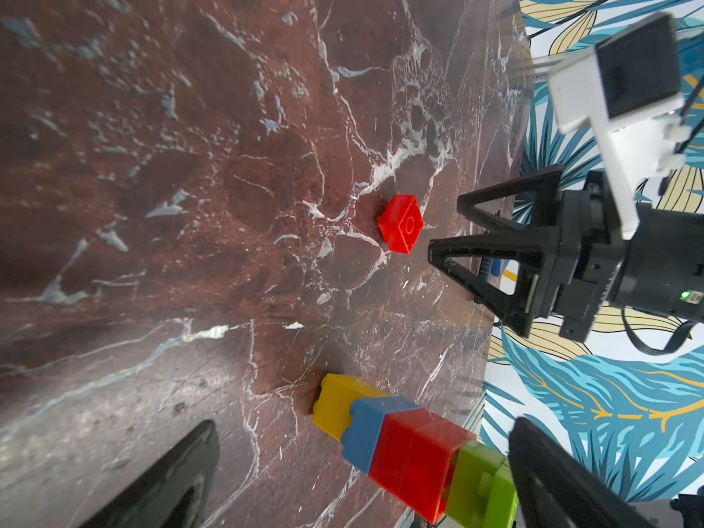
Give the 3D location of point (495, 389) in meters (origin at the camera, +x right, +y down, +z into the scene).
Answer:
(0.375, 0.305, 0.755)

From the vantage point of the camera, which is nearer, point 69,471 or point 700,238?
point 69,471

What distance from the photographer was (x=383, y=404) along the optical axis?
0.18 metres

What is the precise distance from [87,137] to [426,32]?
259 millimetres

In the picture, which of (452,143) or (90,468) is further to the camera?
(452,143)

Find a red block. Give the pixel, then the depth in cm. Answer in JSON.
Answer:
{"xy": [399, 448], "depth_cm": 15.6}

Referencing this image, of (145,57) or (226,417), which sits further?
(226,417)

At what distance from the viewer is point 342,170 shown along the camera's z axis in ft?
0.64

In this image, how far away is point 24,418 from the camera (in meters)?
0.10

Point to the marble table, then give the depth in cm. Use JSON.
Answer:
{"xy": [171, 183], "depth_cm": 12.0}

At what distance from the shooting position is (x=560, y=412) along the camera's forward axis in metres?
0.67

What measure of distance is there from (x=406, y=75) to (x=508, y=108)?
0.36 meters

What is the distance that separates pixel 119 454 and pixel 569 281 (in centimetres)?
21.8

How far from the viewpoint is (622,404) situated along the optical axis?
0.59 m

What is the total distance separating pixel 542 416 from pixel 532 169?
1.822ft

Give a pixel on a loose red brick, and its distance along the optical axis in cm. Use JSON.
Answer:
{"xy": [401, 222], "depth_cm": 22.6}

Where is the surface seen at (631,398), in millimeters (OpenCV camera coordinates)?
(577, 260, 585)

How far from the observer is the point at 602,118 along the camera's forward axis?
0.14 m

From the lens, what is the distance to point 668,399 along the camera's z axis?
550 mm

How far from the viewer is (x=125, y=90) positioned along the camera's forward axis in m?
0.10
